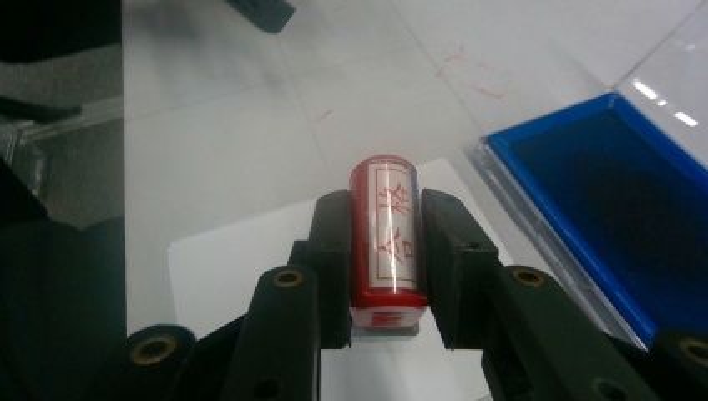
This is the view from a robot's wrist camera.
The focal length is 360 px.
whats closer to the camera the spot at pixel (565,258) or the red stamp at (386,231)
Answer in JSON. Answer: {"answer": "red stamp at (386,231)"}
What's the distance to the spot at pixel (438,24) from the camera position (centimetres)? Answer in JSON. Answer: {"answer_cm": 26}
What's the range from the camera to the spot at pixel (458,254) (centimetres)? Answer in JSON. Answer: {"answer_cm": 7}
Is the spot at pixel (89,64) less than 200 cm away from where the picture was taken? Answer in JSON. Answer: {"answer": true}
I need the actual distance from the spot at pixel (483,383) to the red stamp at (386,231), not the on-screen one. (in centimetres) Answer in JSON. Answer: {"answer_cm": 9}
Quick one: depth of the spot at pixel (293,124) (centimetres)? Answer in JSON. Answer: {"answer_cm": 22}
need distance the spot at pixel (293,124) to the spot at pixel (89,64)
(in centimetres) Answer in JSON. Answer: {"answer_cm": 155}
